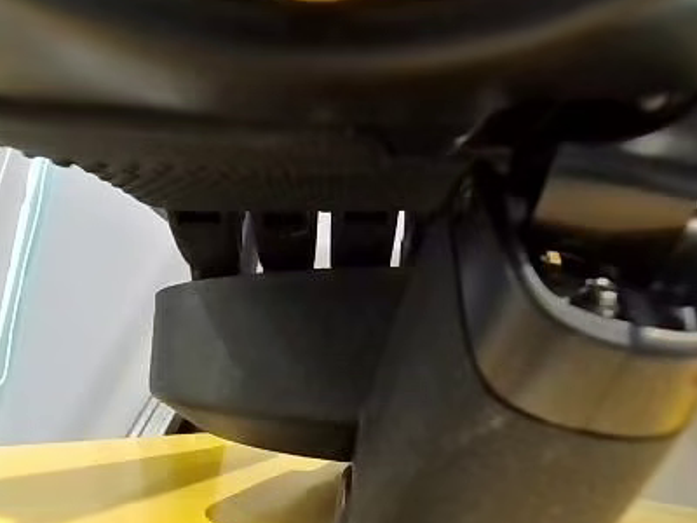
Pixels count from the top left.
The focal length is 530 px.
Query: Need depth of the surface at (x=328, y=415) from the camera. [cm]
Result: 9.0 centimetres
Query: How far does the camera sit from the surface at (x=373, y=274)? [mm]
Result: 92 millimetres
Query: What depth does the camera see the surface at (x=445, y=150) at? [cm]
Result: 6.2 centimetres
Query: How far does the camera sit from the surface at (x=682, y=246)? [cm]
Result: 6.2 centimetres
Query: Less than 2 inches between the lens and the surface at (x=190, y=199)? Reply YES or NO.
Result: NO
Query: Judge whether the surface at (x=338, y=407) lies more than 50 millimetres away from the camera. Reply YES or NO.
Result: YES
